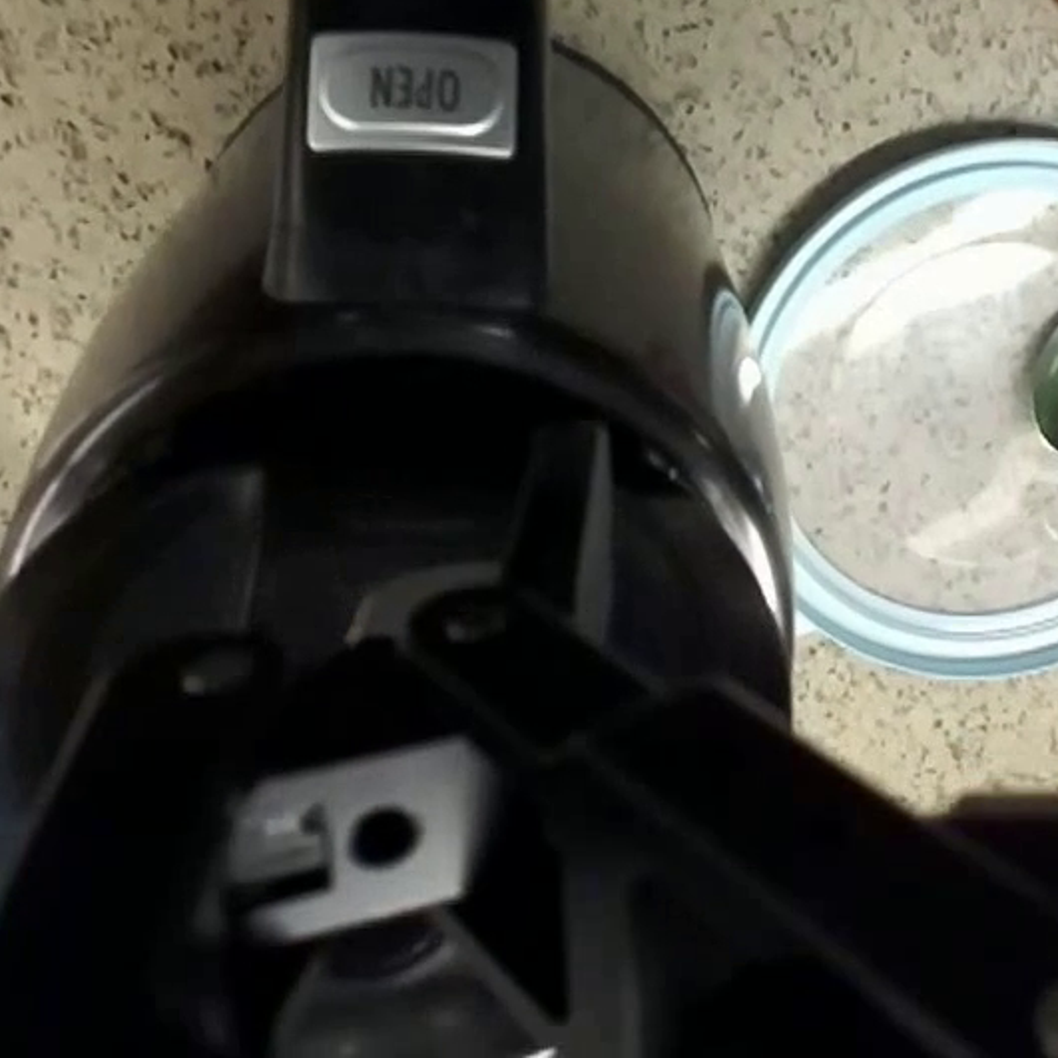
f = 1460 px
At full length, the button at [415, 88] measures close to 0.03m.
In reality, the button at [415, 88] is 0.02m wide.
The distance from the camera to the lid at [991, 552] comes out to 0.51m.
